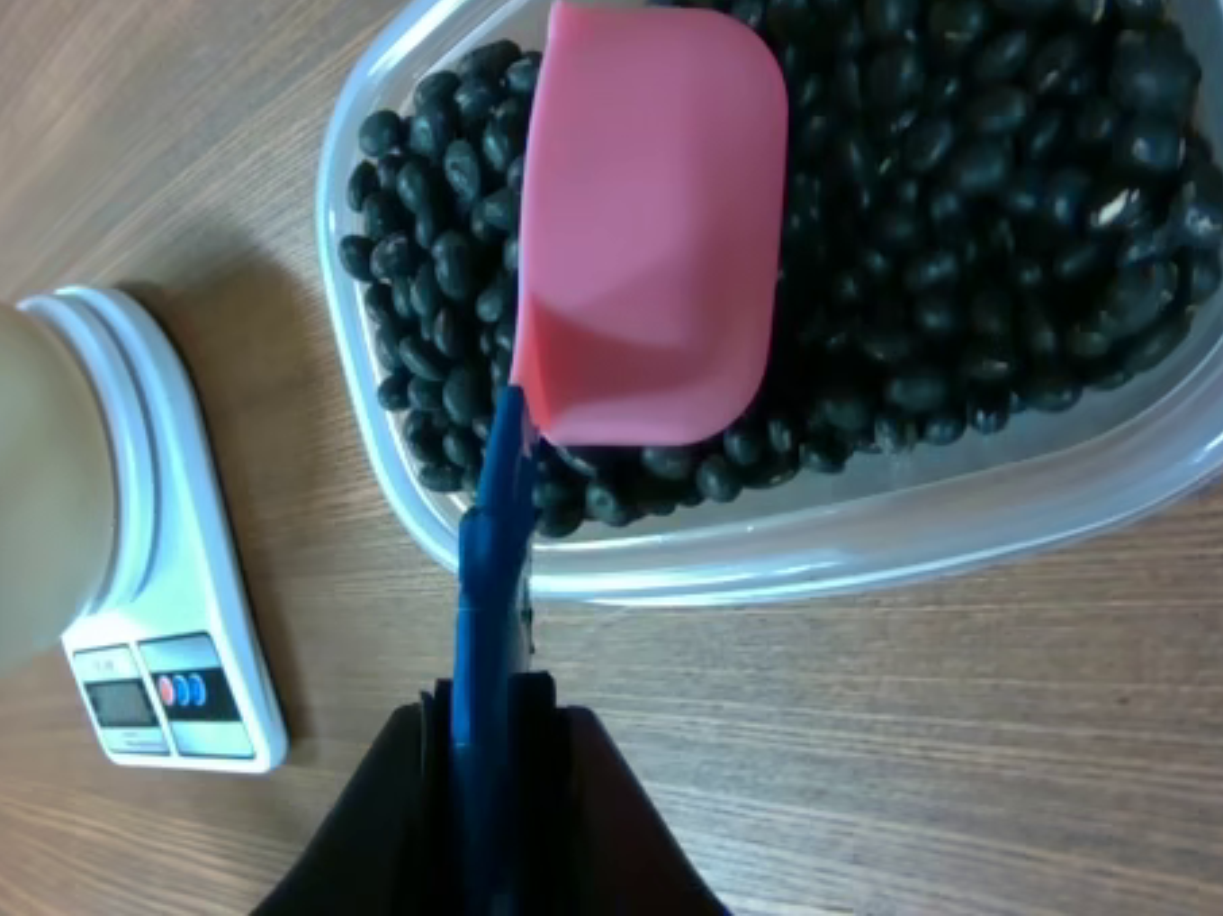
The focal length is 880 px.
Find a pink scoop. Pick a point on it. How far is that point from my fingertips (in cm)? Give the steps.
Where the fingertips would meet: pixel (496, 749), depth ~ 9.5 cm
Pink scoop: pixel (660, 109), depth ~ 13.0 cm
Ahead = object depth - fingertip depth = 13.0 - 9.5 = 3.5 cm
Right of the fingertips ~ 2.4 cm
Down from the fingertips ~ -8.2 cm
Total distance = sqrt(ahead**2 + right**2 + down**2) = sqrt(3.5**2 + 2.4**2 + (-8.2)**2) = 9.2 cm
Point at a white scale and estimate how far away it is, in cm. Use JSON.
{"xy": [163, 647], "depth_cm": 37.1}
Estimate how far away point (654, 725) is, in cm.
24.1
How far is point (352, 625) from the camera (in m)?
0.321
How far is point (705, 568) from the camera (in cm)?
14.6
